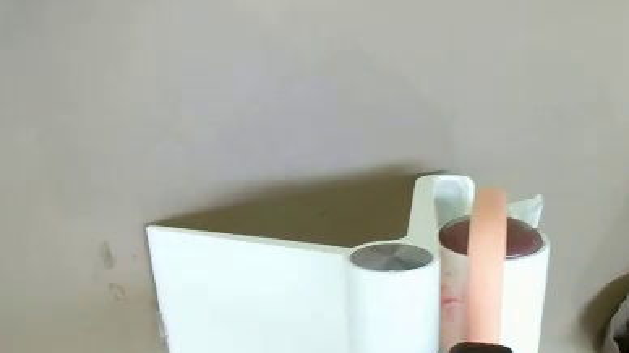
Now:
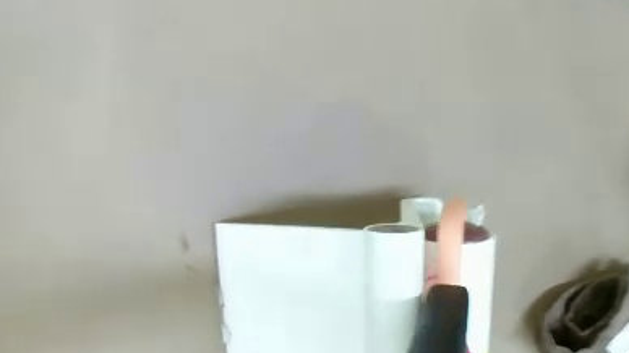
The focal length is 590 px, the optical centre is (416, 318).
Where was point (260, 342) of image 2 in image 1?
out of view
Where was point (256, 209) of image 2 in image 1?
[204, 203]
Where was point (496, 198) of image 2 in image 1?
[549, 170]
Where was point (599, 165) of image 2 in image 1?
out of view
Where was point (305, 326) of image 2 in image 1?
out of view
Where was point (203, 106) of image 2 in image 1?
[120, 61]
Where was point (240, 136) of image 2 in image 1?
[177, 101]
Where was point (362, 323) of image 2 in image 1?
out of view
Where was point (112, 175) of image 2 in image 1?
out of view
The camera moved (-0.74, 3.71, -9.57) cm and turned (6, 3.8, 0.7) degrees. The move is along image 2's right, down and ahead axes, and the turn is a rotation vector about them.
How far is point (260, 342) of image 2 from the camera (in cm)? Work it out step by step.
Match in image 1: out of view, so can't triangulate
Estimated depth ≈ 29.9 cm
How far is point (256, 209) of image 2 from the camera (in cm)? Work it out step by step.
Match in image 1: (204, 203)
Lens distortion: too large to triangulate
Estimated depth ≈ 30.0 cm
